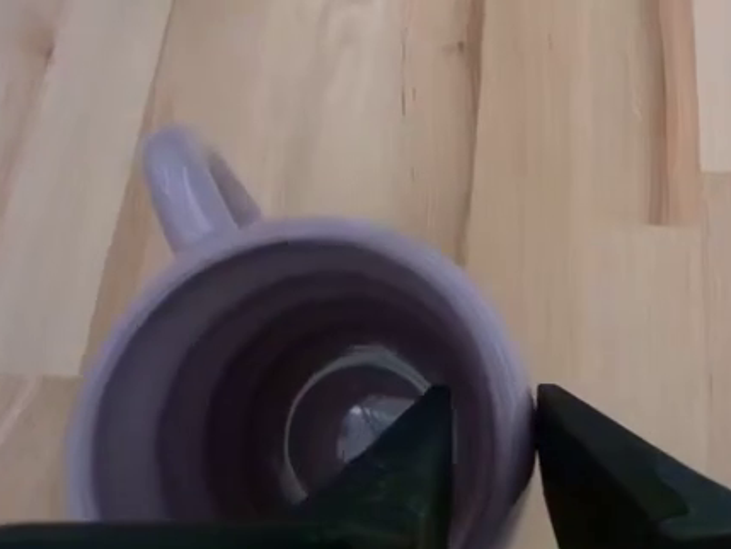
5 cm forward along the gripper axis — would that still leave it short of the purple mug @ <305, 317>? No.
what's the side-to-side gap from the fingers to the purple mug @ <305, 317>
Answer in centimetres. 4.3 cm to the left.
